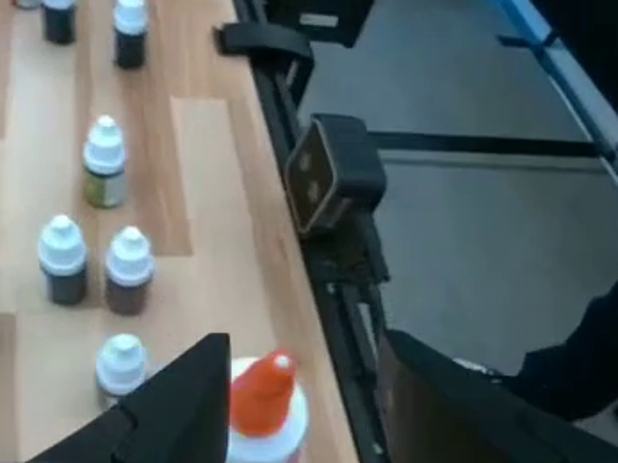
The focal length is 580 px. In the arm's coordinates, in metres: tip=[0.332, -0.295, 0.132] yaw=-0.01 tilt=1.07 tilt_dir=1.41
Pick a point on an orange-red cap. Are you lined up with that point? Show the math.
Orange-red cap: at (259, 389)
Spot straight below the gripper: (284, 399)
Gap right in the image ~ -0.005 m
Gap up in the image ~ 0.002 m
Image right, in the arm's axes = (cos(yaw), sin(yaw)) = (cos(-0.01), sin(-0.01)) = (1.000, -0.010)
Image up, in the arm's axes = (-sin(yaw), cos(yaw)) = (0.010, 1.000)
Move = gap right * image right + gap up * image up = -0.005 * (1.000, -0.010) + 0.002 * (0.010, 1.000) = (-0.005, 0.002) m
Target = tip + move = (0.332, -0.295) + (-0.005, 0.002) = (0.327, -0.293) m
Distance to move = sqrt((-0.005)**2 + 0.002**2) = 0.005 m
Lined up (within 0.02 m)? 0.005 < 0.02, so yes
